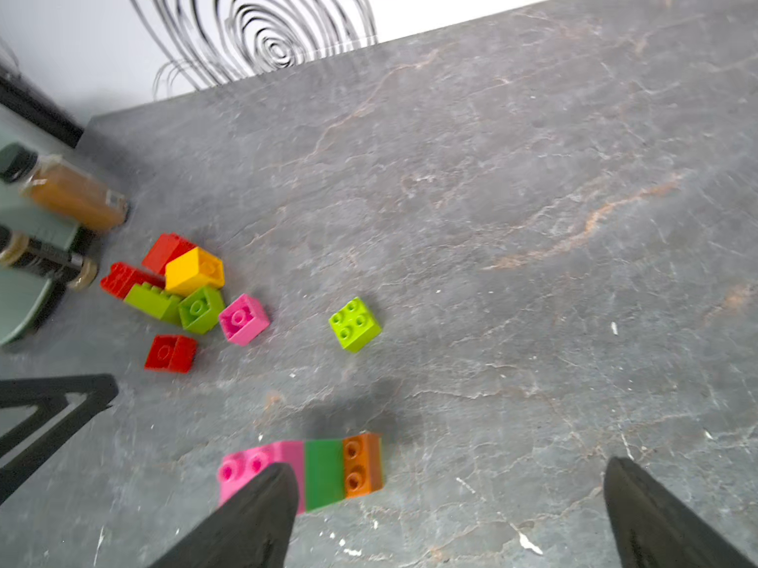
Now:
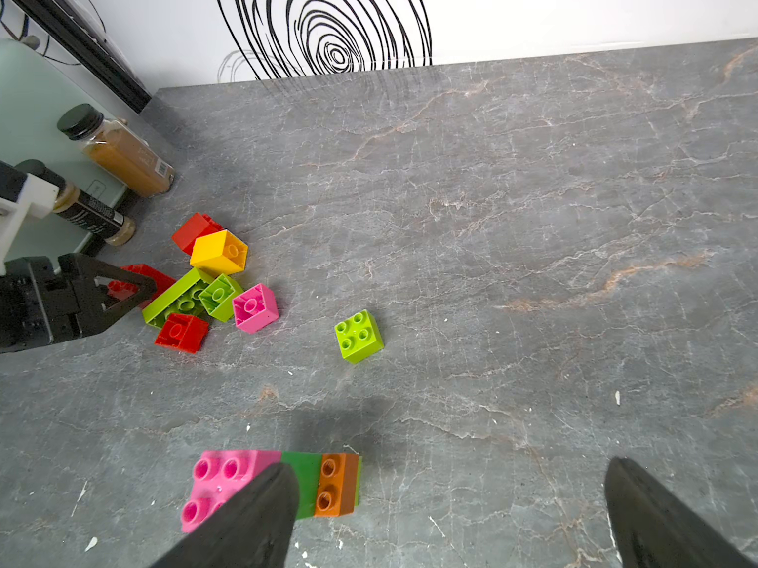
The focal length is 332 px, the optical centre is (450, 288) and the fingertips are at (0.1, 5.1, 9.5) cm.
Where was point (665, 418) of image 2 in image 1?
[660, 337]
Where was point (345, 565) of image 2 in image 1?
[384, 542]
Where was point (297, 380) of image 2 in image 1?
[301, 381]
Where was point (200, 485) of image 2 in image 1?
[227, 487]
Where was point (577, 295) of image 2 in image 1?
[560, 241]
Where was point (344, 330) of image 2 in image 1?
[340, 321]
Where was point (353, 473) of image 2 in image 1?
[376, 452]
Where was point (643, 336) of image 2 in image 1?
[629, 267]
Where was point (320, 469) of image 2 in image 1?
[343, 452]
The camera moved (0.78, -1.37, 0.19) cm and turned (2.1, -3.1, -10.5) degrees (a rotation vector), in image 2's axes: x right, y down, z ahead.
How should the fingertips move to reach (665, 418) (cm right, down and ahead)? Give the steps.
In image 1: (660, 337)
Lens distortion: small, but non-square pixels can throw off triangulation
Depth: about 22.9 cm
Right of the camera: about 14.9 cm
Down from the camera: about 8.4 cm
Offset = (right, down, depth) - fingertips = (14.9, 8.4, 22.9) - (0.1, 5.1, 9.5) = (14.8, 3.3, 13.4) cm
Between the fingers? no
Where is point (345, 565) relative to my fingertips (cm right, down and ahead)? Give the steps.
In image 1: (384, 542)
Lens distortion: small
With the camera's turn undone = (384, 542) rotated by (-2.1, 3.1, 10.5) degrees = (354, 543)
Disparity in y = 543 - 565 = -22 px
Pixels from centre = 543 - 288 = 255 px
Depth = (focal length * move down - pixels from centre * move ahead) / disparity = (332 * (-1.37) - 255 * 0.19) / (-22) = (-454.84 - 48.45) / (-22) = -503.29 / (-22) = 22.9 cm
Right of the camera: about -7.3 cm
Down from the camera: about 17.9 cm
Offset = (right, down, depth) - fingertips = (-7.3, 17.9, 22.9) - (0.1, 5.1, 9.5) = (-7.4, 12.8, 13.4) cm
Between the fingers? no
